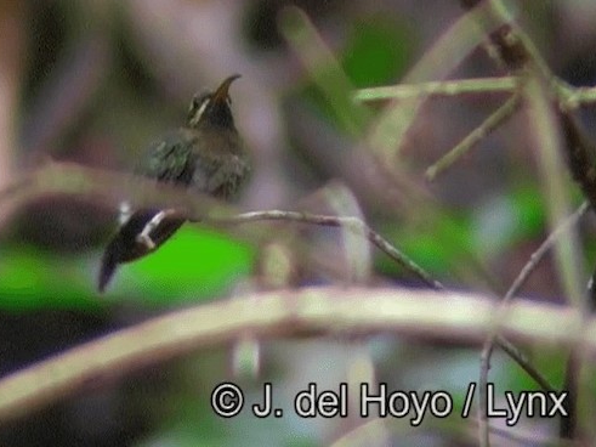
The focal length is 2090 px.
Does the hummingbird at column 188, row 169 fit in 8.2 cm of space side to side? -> yep
